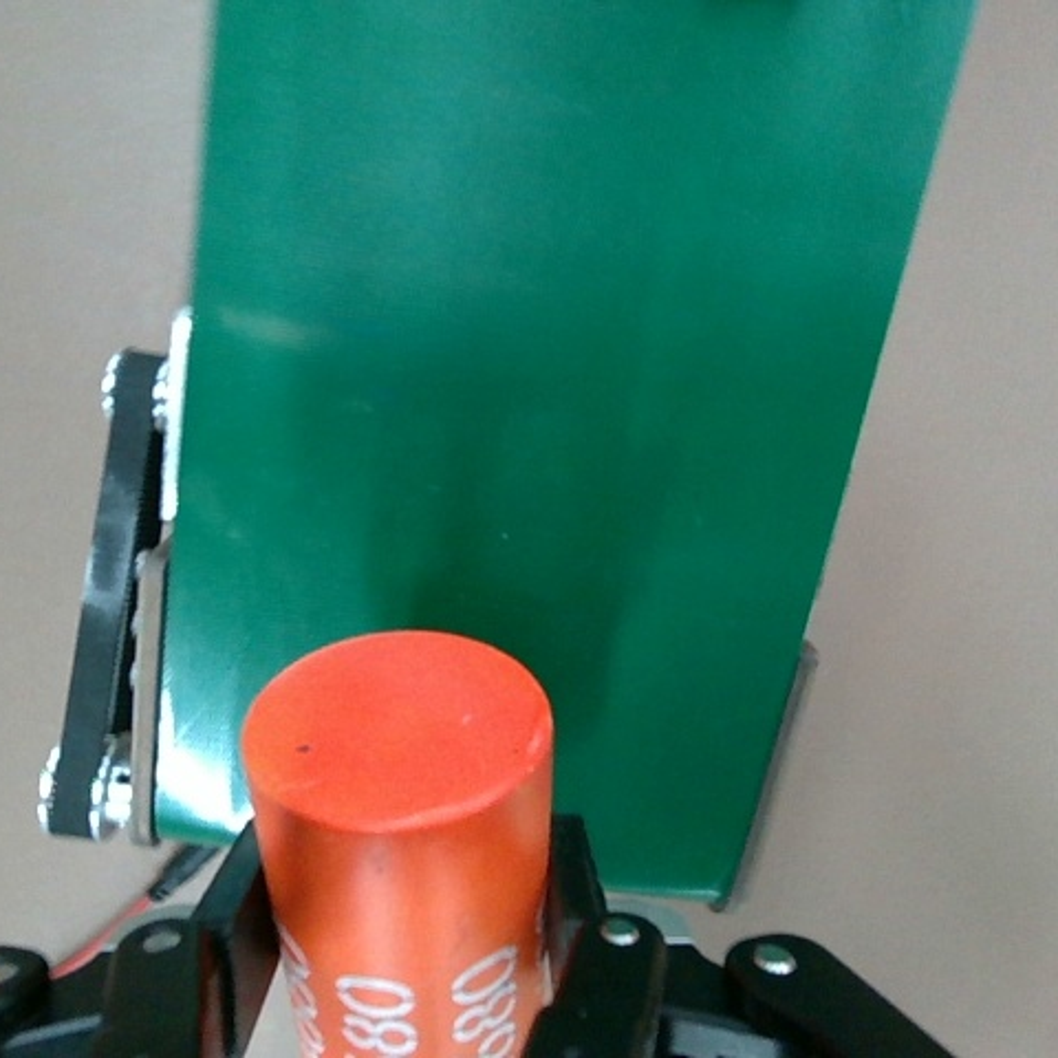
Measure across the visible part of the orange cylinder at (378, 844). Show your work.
True span: about 4.3 cm
Endpoints: (258, 844), (549, 844)
Span in pixels = 549 - 258 = 291 px
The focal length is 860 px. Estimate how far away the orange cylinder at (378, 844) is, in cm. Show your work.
Distance = focal length * true span / span in pixels = 860 * 4.3 / 291 = 12.7 cm
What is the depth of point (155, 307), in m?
0.25
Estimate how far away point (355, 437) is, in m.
0.19
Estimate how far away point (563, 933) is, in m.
0.12
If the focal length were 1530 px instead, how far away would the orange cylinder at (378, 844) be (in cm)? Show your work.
Distance = focal length * true span / span in pixels = 1530 * 4.3 / 291 = 22.6 cm
